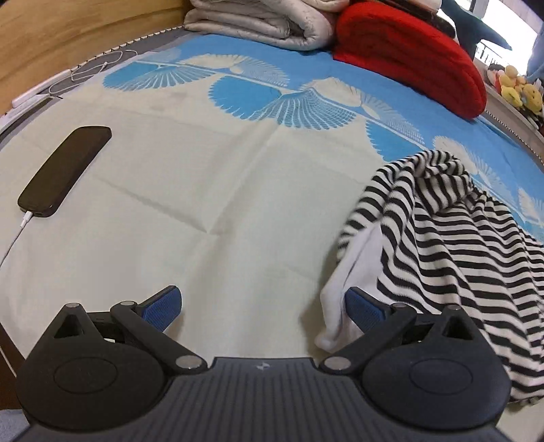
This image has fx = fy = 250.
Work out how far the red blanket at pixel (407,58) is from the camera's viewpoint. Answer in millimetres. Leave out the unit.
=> 580
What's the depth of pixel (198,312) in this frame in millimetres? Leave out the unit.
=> 186
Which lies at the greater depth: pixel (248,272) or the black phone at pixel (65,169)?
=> black phone at pixel (65,169)
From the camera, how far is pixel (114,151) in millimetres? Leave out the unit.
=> 287
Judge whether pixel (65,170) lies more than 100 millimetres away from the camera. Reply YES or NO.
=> YES
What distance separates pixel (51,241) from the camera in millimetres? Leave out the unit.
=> 199
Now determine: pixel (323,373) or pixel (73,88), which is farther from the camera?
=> pixel (73,88)
